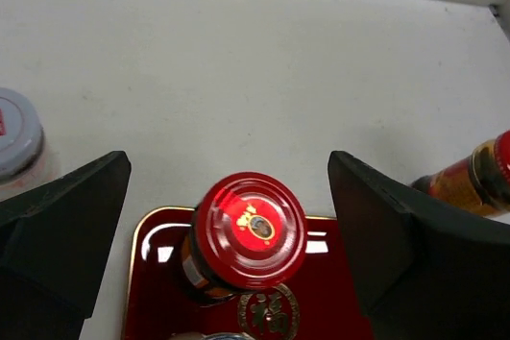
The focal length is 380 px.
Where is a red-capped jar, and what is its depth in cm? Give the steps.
Pixel: (244, 243)
Endpoints: (227, 176), (255, 290)
Size in pixels = sqrt((255 - 227)**2 + (290 - 176)**2) = 117 px
Actual size ~ 6.4 cm
Depth = focal length * actual size / size in pixels = 380 * 6.4 / 117 = 20.8 cm
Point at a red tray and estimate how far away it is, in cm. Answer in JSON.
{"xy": [310, 309], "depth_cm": 32.8}
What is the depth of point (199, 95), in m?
0.41
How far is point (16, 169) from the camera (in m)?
0.25
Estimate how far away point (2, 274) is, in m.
0.07
